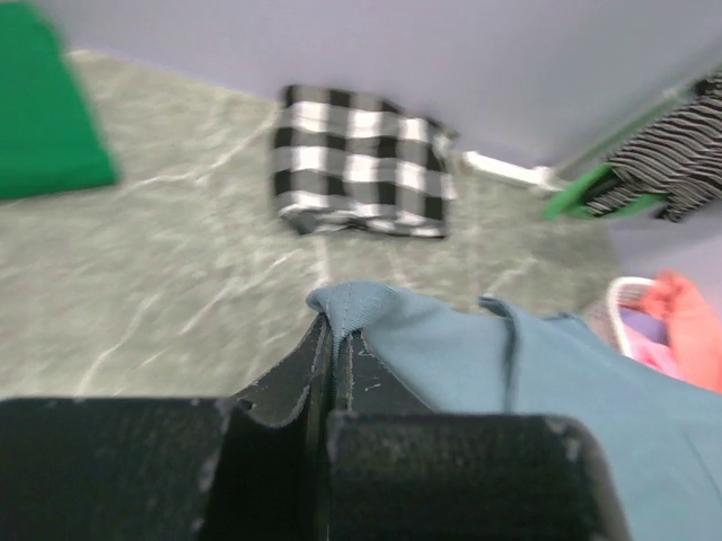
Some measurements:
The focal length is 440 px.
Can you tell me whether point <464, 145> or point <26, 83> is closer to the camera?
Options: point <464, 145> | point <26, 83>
point <26, 83>
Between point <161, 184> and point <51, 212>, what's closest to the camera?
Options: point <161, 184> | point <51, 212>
point <51, 212>
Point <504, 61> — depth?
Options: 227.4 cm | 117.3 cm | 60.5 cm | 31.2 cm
60.5 cm
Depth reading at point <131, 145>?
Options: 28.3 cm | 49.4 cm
49.4 cm
